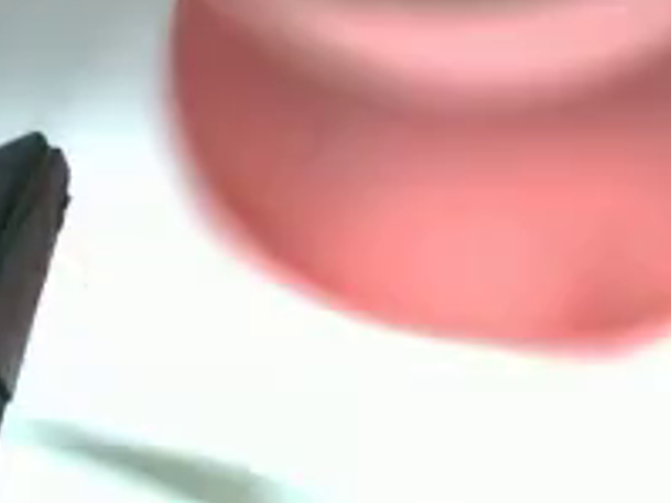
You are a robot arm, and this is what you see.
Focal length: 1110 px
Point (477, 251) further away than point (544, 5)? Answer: yes
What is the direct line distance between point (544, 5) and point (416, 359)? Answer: 77 mm or so.
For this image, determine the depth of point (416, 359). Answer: Around 215 mm.
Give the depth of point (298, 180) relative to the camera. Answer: Looks like 225 mm.
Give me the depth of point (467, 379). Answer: Point (467, 379) sits about 210 mm away.
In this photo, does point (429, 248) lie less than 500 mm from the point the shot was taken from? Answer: yes
